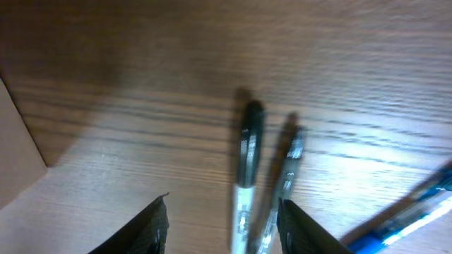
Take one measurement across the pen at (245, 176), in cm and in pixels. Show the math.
Actual size ≈ 1.0 cm
Edge pixels: (237, 176), (255, 178)
Size in pixels = √((255 − 237)² + (178 − 176)²) = 18 px
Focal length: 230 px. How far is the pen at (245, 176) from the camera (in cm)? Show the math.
Distance from the camera = focal length × actual size ÷ size in pixels = 230 × 1.0 ÷ 18 = 12.8 cm
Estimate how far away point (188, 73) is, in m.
0.12
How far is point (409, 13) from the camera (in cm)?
9.3
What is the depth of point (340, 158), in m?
0.13
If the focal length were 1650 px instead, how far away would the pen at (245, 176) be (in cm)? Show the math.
Distance from the camera = focal length × actual size ÷ size in pixels = 1650 × 1.0 ÷ 18 = 91.7 cm
